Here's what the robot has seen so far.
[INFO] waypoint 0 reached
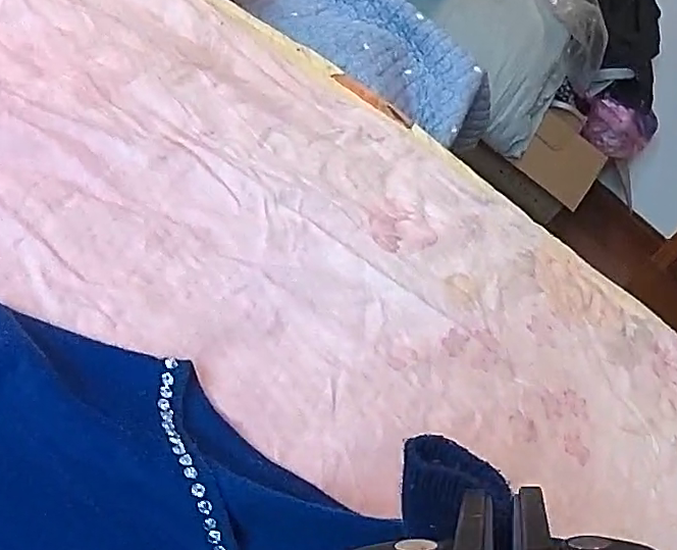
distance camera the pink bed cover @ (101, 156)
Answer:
That's 0.414 metres.
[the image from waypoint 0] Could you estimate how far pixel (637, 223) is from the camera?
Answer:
Pixel (637, 223) sits about 2.289 metres away.
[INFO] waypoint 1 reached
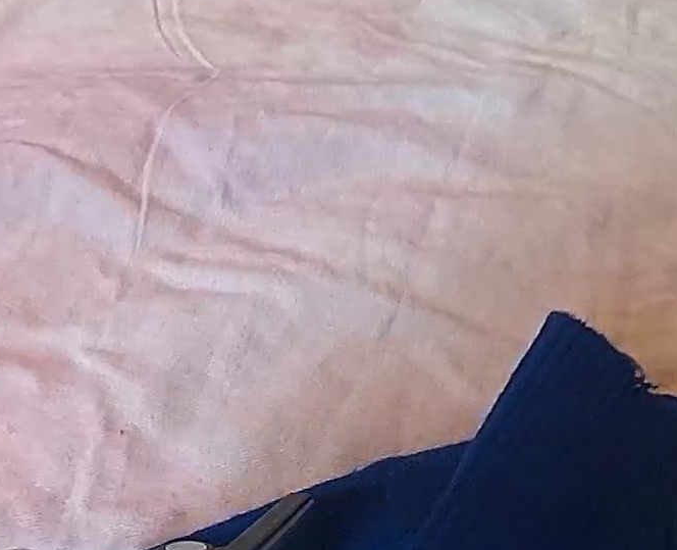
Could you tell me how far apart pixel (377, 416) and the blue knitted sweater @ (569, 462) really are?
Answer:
It's about 0.051 metres.
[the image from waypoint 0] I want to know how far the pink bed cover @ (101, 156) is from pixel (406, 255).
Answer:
approx 0.212 metres
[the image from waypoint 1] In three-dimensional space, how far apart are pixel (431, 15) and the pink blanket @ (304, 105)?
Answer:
0.084 metres
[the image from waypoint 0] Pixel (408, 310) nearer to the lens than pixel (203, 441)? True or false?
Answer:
false
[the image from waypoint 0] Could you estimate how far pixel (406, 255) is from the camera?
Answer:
About 0.512 metres.
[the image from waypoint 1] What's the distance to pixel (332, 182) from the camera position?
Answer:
Estimated at 0.236 metres.
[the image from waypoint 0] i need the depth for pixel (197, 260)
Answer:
Somewhere near 0.403 metres.
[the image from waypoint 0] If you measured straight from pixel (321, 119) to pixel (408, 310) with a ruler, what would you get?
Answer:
About 0.188 metres, straight-line.
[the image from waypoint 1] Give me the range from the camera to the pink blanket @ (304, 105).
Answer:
Maybe 0.259 metres.
